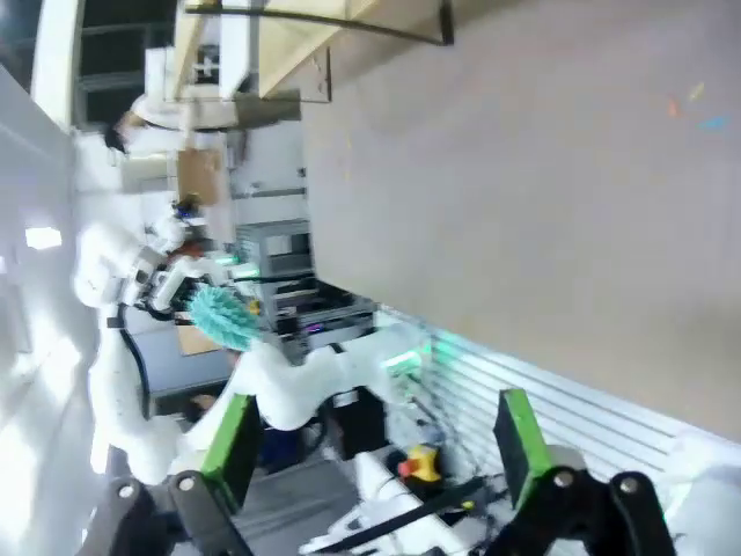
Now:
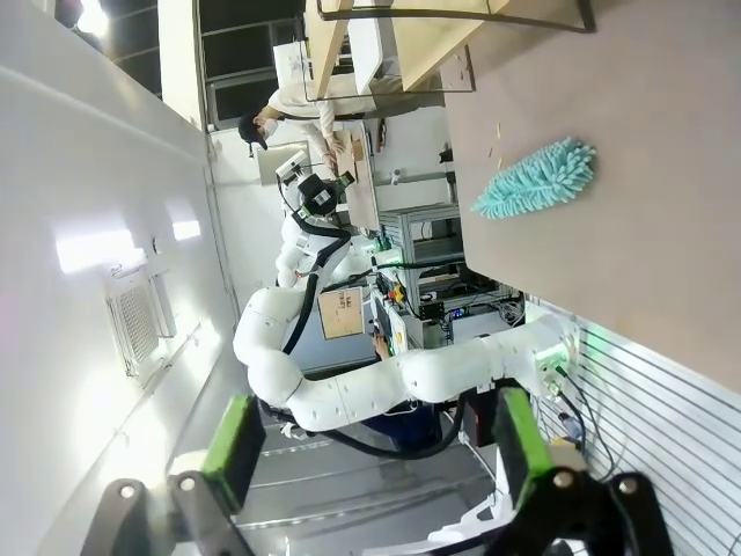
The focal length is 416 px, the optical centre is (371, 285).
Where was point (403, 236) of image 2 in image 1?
[259, 250]
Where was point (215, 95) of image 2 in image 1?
[87, 97]
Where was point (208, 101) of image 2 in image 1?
[77, 102]
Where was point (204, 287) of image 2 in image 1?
[63, 301]
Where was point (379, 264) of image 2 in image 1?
[235, 278]
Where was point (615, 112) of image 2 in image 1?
[463, 123]
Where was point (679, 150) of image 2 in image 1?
[524, 157]
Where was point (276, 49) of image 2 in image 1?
[148, 52]
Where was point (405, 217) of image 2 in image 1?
[261, 230]
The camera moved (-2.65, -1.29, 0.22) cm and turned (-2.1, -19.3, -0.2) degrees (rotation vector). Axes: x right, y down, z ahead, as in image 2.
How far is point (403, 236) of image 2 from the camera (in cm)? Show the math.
Same point in image 1: (259, 250)
Lens distortion: small
With the camera's turn undone = (259, 250) rotated by (2.1, 19.3, 0.2) degrees = (402, 236)
Shift in x = 402 - 403 = -1 px, too small to triangulate
Estimated depth ≈ 239.1 cm
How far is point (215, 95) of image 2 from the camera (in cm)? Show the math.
Same point in image 1: (87, 97)
Lens distortion: too large to triangulate
Estimated depth ≈ 567.8 cm
